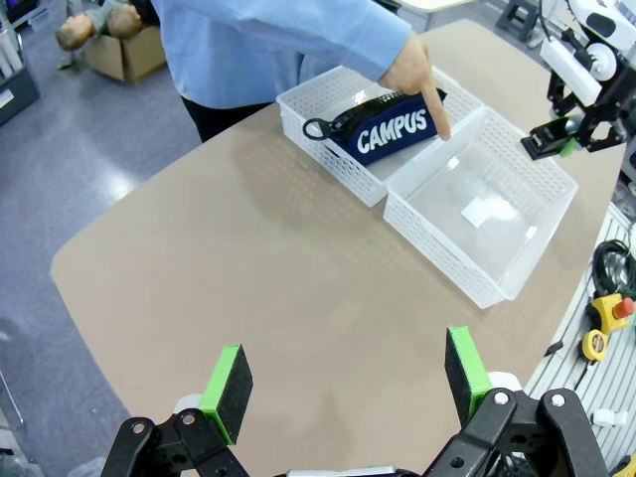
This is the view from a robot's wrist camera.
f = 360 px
the point at (610,397) observed depth: 530 millimeters
distance the point at (610,397) to the point at (533,296): 382 millimeters
the point at (398,404) to the point at (179,357) straight line: 268 millimeters
the point at (533,296) distance from lens: 476 millimeters
